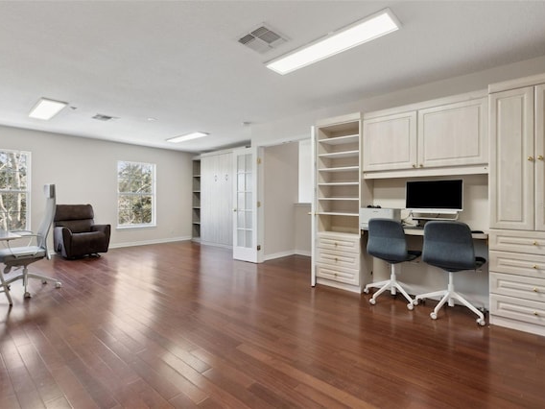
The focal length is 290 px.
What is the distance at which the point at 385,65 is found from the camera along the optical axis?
10.2 feet

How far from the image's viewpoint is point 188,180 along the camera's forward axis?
28.9 feet

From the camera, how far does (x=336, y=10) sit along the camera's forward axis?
219cm

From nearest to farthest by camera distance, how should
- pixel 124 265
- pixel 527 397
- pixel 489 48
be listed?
pixel 527 397, pixel 489 48, pixel 124 265

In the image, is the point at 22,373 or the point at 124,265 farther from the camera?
the point at 124,265

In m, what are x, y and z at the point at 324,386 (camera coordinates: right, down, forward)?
(0.34, 1.18, 1.90)

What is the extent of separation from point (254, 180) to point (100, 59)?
3231 mm

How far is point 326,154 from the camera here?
4.23 meters

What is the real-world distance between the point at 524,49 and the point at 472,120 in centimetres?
71

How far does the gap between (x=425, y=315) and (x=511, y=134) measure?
6.46ft

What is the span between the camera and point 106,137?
22.0 feet

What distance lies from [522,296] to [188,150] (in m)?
7.90

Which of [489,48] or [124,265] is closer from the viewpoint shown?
[489,48]

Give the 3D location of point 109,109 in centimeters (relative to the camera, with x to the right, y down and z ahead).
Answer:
(-258, -150, 457)

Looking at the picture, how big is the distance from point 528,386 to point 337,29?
2.91 metres

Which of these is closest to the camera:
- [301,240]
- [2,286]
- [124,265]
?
[2,286]

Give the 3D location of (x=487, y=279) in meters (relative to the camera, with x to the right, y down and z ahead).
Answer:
(2.36, 0.83, 3.26)

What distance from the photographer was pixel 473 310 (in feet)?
9.66

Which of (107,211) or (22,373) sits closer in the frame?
(22,373)

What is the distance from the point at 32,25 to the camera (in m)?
2.32

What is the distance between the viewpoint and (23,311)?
308 cm

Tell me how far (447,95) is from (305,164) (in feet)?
12.1

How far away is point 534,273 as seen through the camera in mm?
2689
